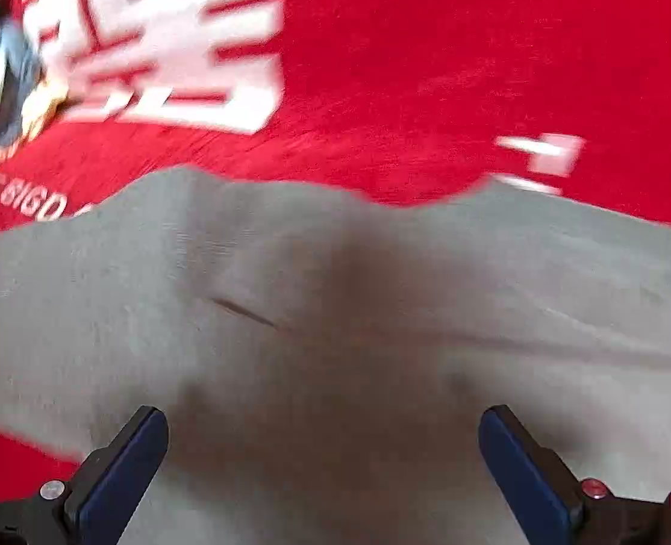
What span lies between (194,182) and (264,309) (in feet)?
0.265

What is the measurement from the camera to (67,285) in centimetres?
14.4

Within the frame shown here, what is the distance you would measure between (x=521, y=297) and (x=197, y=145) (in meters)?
0.215

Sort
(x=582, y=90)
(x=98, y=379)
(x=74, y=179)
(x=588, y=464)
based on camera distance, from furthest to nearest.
(x=74, y=179) → (x=582, y=90) → (x=98, y=379) → (x=588, y=464)

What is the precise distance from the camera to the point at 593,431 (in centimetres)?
10.4

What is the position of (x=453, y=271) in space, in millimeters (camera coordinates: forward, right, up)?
(163, 53, 1)

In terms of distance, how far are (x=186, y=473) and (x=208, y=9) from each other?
0.267 m

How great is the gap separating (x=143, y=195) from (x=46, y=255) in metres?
0.065

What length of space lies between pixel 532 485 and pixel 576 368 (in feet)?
0.236

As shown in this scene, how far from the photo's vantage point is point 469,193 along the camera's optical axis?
0.631 feet

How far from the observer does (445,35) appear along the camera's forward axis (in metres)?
0.168

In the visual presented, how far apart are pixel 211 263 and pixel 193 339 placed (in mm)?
39

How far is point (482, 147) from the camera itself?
0.191 meters

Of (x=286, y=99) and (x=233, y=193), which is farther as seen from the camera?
(x=286, y=99)

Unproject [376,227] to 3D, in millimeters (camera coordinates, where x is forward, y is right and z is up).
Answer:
(182, 20, 22)

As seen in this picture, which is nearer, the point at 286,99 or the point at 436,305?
the point at 436,305

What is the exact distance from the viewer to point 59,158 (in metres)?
0.237

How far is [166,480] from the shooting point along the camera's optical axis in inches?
4.02

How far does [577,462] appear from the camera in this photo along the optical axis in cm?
9.9

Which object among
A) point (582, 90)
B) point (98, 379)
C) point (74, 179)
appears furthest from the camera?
point (74, 179)

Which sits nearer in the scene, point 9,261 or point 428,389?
point 428,389

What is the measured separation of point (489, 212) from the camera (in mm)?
183

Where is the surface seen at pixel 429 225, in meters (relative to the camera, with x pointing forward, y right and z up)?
(0.183, 0.047, 0.024)
